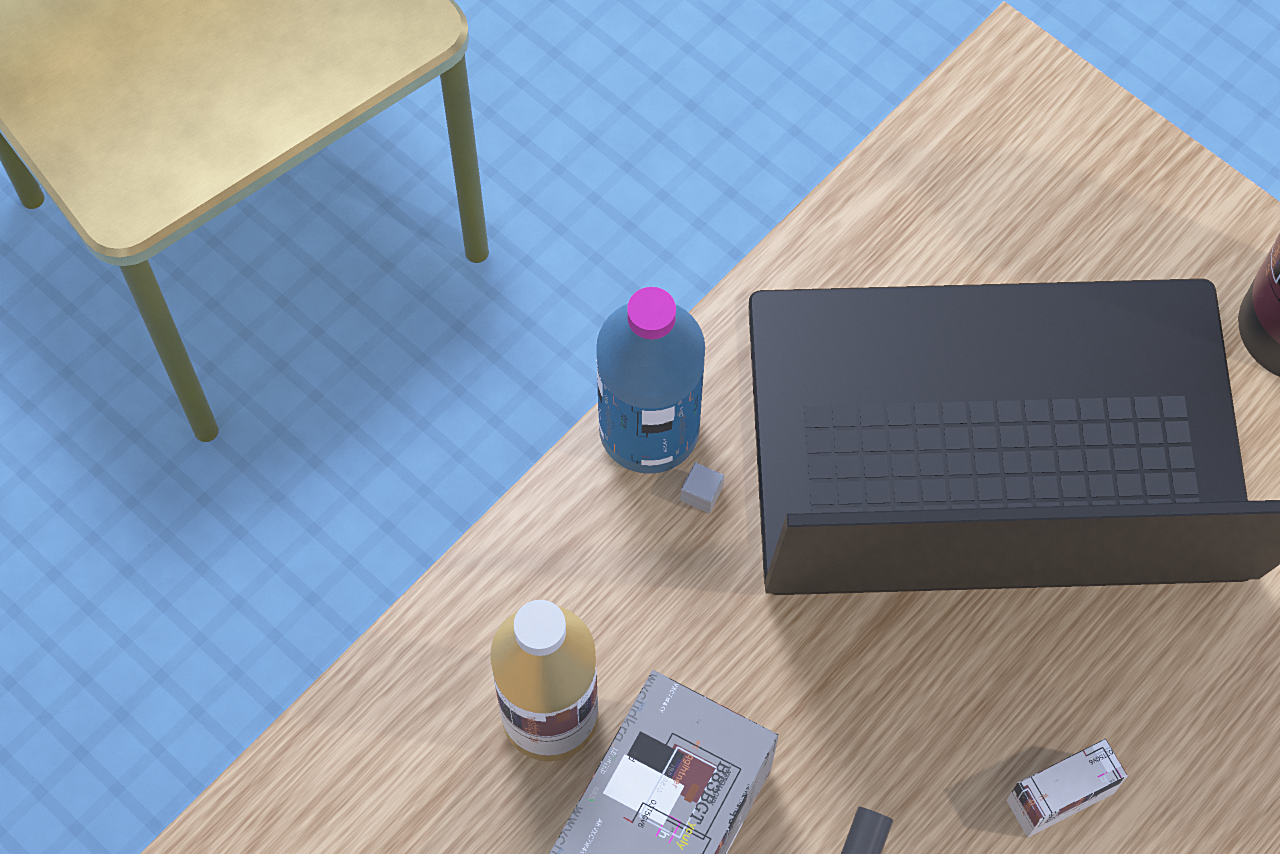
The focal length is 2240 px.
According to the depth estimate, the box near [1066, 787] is 1.40 m from the camera.
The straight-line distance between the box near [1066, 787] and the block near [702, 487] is 0.31 m.
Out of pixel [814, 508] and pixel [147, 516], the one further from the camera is pixel [147, 516].
